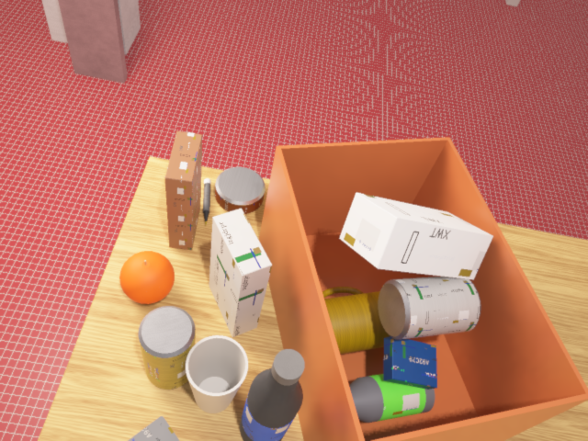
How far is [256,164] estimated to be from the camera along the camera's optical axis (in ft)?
6.661

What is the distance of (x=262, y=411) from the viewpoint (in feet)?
1.742

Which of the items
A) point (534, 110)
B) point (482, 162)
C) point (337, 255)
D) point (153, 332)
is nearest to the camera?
point (153, 332)

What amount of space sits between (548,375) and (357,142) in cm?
36.9

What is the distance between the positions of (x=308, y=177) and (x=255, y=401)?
32.4 centimetres

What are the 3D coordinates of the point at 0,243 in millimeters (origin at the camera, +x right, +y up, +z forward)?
(-961, -74, 1645)

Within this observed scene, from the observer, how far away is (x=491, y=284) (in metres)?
0.661

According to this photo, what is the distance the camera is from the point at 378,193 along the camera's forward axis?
2.624 feet

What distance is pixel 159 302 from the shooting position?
2.437 ft

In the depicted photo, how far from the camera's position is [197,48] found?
2.413 meters

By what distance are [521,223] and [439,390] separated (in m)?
1.548

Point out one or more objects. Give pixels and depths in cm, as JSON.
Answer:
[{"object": "bottle", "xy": [388, 399], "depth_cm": 62.9}]

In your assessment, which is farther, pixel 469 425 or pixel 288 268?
pixel 288 268

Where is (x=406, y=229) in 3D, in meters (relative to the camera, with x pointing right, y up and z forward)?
(0.126, -0.010, 0.564)

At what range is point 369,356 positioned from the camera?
2.437 ft

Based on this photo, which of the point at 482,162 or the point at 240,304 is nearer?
the point at 240,304

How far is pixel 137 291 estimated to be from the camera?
2.268ft

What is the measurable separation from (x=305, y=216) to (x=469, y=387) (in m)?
0.352
